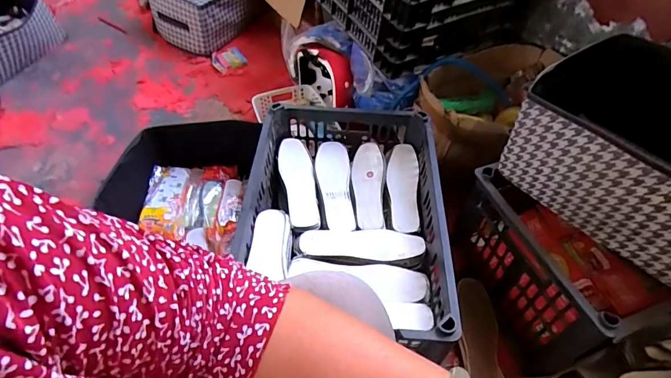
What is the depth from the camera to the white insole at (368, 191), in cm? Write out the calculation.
Opposite edges: (367, 142), (368, 229)
True size across the line of sight ≈ 17.9 cm
Size in pixels = sqrt((368 - 367)^2 + (229 - 142)^2) = 87 px
Focal length ≈ 410 px
Distance = focal length * true size / size in pixels = 410 * 17.9 / 87 = 84.4 cm
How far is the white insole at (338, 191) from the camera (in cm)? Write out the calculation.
Opposite edges: (330, 141), (339, 231)
True size across the line of sight ≈ 18.7 cm
Size in pixels = sqrt((339 - 330)^2 + (231 - 141)^2) = 90 px
Distance = focal length * true size / size in pixels = 410 * 18.7 / 90 = 85.2 cm
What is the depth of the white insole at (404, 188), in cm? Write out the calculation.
Opposite edges: (402, 143), (403, 232)
True size across the line of sight ≈ 18.2 cm
Size in pixels = sqrt((403 - 402)^2 + (232 - 143)^2) = 89 px
Distance = focal length * true size / size in pixels = 410 * 18.2 / 89 = 83.8 cm
